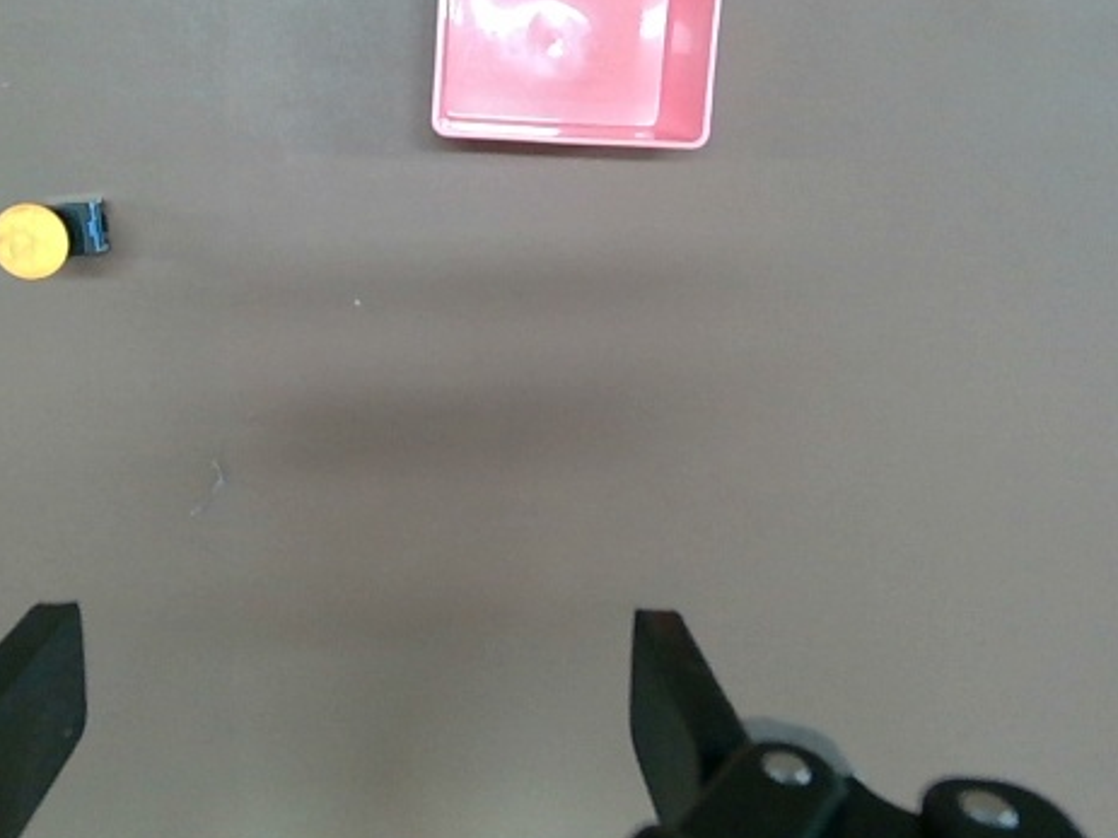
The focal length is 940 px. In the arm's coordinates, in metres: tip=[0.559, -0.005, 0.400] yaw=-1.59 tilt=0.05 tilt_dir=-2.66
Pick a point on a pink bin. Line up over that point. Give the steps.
Pink bin: at (575, 25)
Going straight down, the gripper lands at: (389, 288)
Gap right in the image ≈ 0.110 m
Gap up in the image ≈ 0.152 m
Image right, in the arm's axes = (cos(yaw), sin(yaw)) = (cos(-1.59), sin(-1.59)) = (-0.019, -1.000)
Image up, in the arm's axes = (-sin(yaw), cos(yaw)) = (1.000, -0.019)
Move = gap right × image right + gap up × image up = 0.110 × (-0.019, -1.000) + 0.152 × (1.000, -0.019) = (0.150, -0.113) m
Goal = tip + move = (0.559, -0.005) + (0.150, -0.113) = (0.709, -0.118) m
Distance to move = √(0.150² + (-0.113)²) = 0.188 m
Lined up before the move (within 0.02 m)? 0.188 ≥ 0.02, so no
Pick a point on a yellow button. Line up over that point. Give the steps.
Yellow button: at (27, 240)
Going straight down, the gripper lands at: (389, 288)
Gap right in the image ≈ -0.182 m
Gap up in the image ≈ 0.040 m
Image right, in the arm's axes = (cos(yaw), sin(yaw)) = (cos(-1.59), sin(-1.59)) = (-0.019, -1.000)
Image up, in the arm's axes = (-sin(yaw), cos(yaw)) = (1.000, -0.019)
Move = gap right × image right + gap up × image up = -0.182 × (-0.019, -1.000) + 0.040 × (1.000, -0.019) = (0.043, 0.181) m
Goal = tip + move = (0.559, -0.005) + (0.043, 0.181) = (0.602, 0.176) m
Distance to move = √(0.043² + 0.181²) = 0.186 m
Lined up before the move (within 0.02 m)? 0.186 ≥ 0.02, so no
